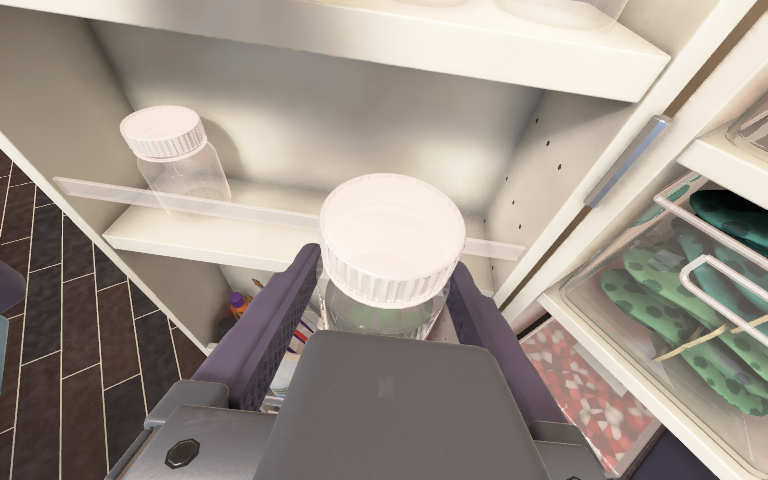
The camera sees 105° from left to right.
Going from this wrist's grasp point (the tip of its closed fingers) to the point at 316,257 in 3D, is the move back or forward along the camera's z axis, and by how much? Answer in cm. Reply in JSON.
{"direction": "back", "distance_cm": 2.1}

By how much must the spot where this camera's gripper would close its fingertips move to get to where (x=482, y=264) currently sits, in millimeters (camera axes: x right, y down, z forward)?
(107, 12, 152)

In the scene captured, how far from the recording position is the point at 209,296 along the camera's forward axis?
506 mm

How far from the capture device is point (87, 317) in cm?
157.3

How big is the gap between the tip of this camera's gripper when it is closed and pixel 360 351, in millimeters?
123

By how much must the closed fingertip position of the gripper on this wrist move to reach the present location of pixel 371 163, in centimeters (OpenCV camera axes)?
(-1.4, -9.9, 16.1)

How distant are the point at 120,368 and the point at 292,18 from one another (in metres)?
1.93

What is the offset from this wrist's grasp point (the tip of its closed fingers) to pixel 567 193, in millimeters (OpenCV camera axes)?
(126, -46, 35)

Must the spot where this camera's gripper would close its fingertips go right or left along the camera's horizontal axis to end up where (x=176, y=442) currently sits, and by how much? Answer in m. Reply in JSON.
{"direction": "left", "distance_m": 0.035}

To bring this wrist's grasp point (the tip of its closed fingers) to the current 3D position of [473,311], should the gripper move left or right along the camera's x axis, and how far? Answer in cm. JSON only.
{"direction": "right", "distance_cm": 3.6}

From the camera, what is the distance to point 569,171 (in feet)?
0.67

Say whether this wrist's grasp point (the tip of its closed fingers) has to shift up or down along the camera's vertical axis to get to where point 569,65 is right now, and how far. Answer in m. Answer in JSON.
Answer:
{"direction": "up", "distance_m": 0.099}

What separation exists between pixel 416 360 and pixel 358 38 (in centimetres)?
15.4

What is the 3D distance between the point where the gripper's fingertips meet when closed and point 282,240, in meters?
0.18

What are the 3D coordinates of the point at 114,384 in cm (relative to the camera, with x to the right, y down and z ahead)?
(-126.3, 67.7, 138.9)

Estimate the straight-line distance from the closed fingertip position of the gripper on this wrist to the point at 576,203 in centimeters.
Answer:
14.2

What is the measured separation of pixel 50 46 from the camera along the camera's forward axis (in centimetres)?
23.0

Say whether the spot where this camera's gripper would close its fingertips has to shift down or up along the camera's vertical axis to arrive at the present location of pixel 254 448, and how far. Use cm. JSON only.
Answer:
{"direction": "down", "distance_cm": 2.1}

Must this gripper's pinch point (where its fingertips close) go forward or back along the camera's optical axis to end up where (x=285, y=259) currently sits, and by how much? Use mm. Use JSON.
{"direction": "forward", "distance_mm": 130}

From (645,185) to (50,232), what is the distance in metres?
2.85
